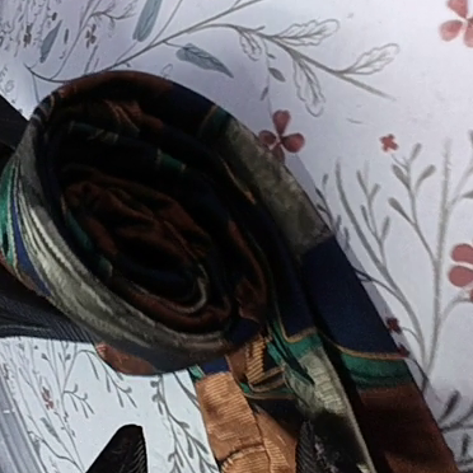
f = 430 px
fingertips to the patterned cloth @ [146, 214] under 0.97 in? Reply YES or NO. NO
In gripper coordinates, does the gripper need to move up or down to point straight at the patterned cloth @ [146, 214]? up
